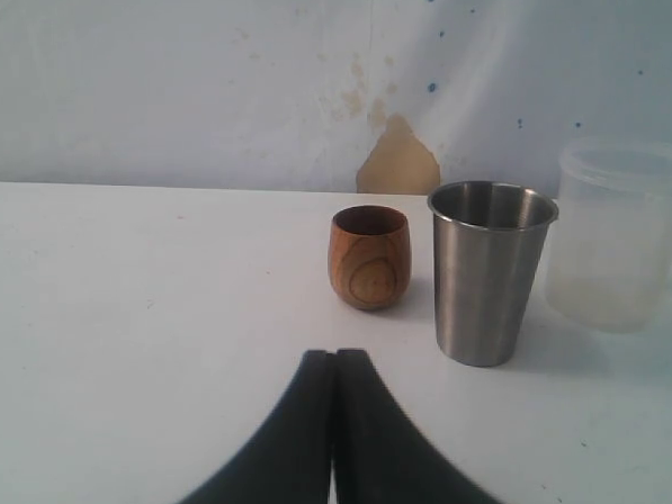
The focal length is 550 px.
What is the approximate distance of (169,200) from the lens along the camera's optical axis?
2.442 feet

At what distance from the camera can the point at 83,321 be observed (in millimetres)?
487

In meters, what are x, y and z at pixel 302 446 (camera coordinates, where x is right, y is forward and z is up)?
(-0.005, 0.079, -0.027)

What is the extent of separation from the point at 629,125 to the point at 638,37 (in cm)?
10.6

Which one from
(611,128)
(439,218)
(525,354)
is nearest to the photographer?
(439,218)

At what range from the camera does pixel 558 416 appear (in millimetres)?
385

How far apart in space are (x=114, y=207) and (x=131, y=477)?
0.463 m

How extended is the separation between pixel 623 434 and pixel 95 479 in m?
0.332

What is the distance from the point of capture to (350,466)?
0.085 meters

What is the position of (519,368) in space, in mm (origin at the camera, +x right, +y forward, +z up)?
(140, 431, -88)

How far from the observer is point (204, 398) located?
1.309 feet

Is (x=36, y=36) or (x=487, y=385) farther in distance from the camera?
(x=36, y=36)

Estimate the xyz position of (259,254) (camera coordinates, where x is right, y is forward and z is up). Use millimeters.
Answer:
(-83, 600, -3)

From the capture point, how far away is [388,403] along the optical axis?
9.3cm

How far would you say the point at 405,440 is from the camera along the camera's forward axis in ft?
0.268

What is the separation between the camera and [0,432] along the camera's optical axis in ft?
1.219

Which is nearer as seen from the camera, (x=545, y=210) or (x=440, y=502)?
(x=440, y=502)

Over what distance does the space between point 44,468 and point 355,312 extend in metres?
0.261

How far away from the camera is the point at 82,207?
72.5 centimetres

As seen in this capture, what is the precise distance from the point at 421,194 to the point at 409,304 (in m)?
0.303

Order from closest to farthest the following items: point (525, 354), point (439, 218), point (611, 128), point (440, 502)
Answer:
1. point (440, 502)
2. point (439, 218)
3. point (525, 354)
4. point (611, 128)

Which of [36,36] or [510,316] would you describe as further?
[36,36]

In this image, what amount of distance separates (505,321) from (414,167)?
0.392 metres
